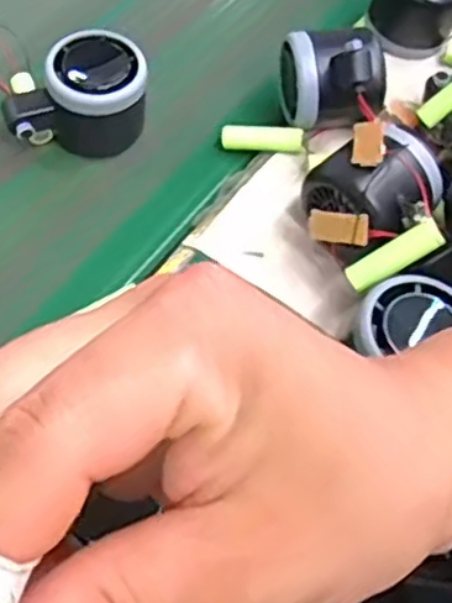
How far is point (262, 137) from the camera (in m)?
0.476
